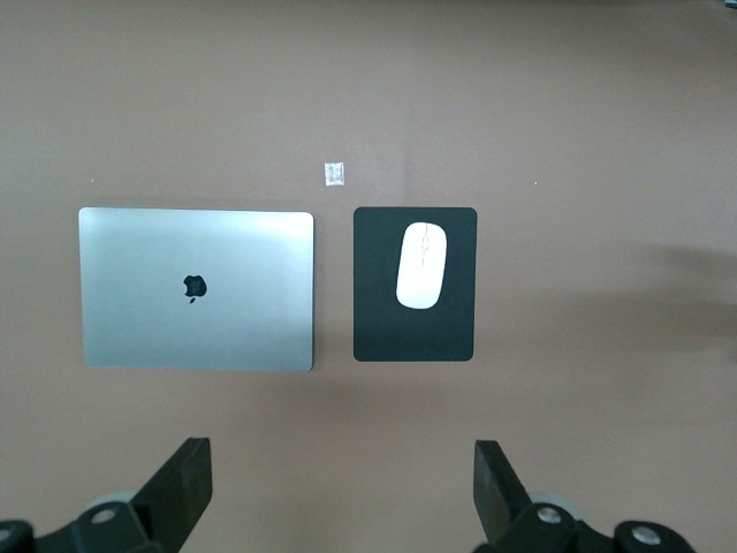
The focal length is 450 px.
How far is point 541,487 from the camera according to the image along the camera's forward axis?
631 mm

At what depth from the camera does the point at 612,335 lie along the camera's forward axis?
0.610 m

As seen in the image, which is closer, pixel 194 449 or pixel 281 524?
pixel 194 449

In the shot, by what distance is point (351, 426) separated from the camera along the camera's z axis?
2.019ft

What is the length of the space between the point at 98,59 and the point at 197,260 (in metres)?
0.281

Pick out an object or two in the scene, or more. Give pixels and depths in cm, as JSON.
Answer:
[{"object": "brown desk", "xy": [576, 104], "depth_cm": 57.6}, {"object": "white mouse", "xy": [423, 265], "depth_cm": 59.3}, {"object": "tiny white scrap", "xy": [335, 173], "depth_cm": 57.9}, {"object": "closed silver laptop", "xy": [197, 289], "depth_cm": 58.2}]

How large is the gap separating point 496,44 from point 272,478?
25.73 inches

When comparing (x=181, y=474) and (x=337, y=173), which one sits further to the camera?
(x=337, y=173)

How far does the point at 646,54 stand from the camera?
571mm

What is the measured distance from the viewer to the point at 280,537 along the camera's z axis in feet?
2.070

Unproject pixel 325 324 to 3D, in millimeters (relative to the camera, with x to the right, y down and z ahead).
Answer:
(-63, 57, 599)

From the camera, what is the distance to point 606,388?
618mm

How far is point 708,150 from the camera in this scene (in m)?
0.586

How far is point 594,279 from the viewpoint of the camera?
1.972ft

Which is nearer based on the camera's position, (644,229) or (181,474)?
(181,474)

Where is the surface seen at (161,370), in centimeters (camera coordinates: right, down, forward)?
(-28.5, 12.0, 60.1)

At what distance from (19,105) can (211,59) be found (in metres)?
0.251

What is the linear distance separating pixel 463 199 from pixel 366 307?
190 mm
